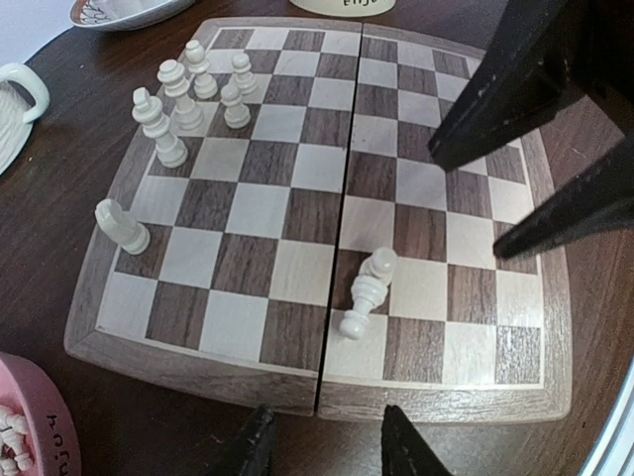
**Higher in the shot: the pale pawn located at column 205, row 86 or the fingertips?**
the pale pawn located at column 205, row 86

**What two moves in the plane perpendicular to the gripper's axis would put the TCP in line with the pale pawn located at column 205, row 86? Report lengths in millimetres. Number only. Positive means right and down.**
(-83, -104)

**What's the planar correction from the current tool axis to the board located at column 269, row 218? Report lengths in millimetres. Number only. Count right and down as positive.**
(-31, -30)

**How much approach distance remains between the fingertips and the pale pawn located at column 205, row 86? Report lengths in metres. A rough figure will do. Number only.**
0.16

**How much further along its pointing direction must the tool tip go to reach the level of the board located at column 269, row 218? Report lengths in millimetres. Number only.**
98

